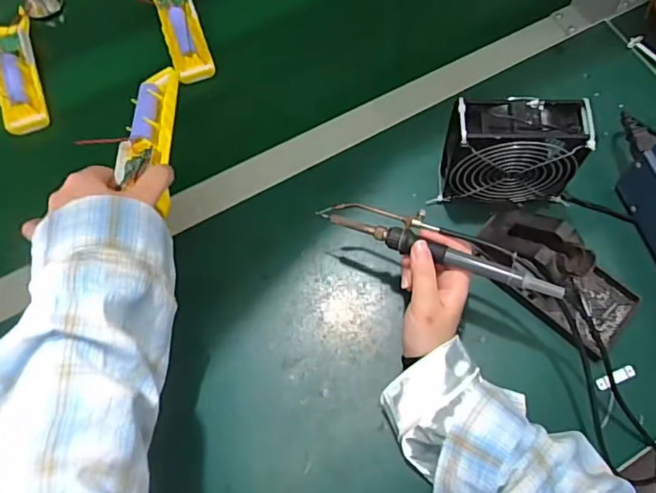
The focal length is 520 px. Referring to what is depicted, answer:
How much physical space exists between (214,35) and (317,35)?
0.12m

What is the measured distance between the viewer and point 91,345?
1.133 ft

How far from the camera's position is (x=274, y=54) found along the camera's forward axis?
0.65m

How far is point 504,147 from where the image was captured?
0.45 m

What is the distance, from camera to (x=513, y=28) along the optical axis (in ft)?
2.01

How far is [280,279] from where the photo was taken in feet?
1.71

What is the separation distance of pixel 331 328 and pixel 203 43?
0.37 m

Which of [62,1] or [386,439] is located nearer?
[386,439]

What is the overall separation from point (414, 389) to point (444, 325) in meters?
0.06

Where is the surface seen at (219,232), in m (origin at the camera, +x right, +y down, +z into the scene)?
(-0.106, -0.014, 0.538)

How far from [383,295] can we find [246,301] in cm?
13.2

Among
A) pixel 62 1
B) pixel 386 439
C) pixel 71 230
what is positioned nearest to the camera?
pixel 71 230

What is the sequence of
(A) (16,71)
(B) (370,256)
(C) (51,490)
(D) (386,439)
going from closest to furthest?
(C) (51,490)
(D) (386,439)
(B) (370,256)
(A) (16,71)

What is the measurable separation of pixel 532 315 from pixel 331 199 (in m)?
0.23

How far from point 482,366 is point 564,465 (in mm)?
119

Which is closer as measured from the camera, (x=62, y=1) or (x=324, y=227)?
(x=324, y=227)

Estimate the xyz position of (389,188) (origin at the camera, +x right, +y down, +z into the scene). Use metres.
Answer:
(0.066, -0.062, 0.551)

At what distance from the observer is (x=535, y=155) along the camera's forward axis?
448 mm

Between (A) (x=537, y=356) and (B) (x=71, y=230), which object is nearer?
(B) (x=71, y=230)

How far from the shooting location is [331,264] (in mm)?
523

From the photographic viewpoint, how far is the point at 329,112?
617 mm

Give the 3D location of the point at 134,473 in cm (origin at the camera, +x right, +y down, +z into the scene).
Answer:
(-11.6, 13.8, 33.7)

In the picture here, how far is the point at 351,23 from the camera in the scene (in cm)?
64.7
